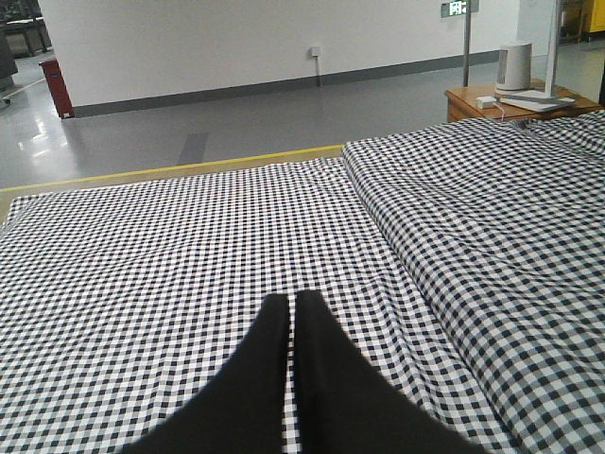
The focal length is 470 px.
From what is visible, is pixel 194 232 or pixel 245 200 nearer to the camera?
pixel 194 232

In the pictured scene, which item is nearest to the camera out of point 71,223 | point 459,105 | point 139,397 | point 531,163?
point 139,397

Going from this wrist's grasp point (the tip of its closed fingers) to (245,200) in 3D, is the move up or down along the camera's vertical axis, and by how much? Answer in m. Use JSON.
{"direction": "up", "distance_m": 0.049}

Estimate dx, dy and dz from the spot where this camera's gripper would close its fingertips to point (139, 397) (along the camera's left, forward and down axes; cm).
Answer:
(22.0, 56.3, 24.5)

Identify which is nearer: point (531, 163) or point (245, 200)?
point (531, 163)

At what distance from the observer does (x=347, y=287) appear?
86.5 centimetres

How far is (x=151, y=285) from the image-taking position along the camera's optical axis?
0.945m

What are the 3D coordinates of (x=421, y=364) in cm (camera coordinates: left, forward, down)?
(-18.5, 67.7, 22.6)

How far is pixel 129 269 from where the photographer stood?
3.313 feet

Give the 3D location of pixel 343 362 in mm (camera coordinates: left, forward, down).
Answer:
(-9, 83, 28)

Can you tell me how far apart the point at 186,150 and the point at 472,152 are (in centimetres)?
253.1

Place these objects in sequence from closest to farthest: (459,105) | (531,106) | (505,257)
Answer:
(505,257)
(531,106)
(459,105)

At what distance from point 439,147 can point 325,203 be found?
0.341 metres

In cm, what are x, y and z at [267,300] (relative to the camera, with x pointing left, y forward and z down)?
(0.6, 11.5, 2.3)

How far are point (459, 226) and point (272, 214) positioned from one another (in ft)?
1.526

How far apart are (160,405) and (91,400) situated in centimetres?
10.9

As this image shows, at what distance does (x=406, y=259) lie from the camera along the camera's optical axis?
0.870 m

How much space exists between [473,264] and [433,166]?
451 mm

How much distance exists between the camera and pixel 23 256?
3.643ft

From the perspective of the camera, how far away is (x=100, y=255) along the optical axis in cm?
107.5

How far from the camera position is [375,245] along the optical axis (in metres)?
0.977

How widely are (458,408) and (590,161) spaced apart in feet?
2.260

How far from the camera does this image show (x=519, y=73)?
5.984 feet

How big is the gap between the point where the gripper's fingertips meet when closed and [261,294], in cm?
76.9

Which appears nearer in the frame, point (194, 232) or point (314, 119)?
point (194, 232)

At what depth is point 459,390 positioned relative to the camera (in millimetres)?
631

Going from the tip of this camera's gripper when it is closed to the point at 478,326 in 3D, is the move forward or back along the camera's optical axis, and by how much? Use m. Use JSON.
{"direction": "forward", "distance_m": 0.527}
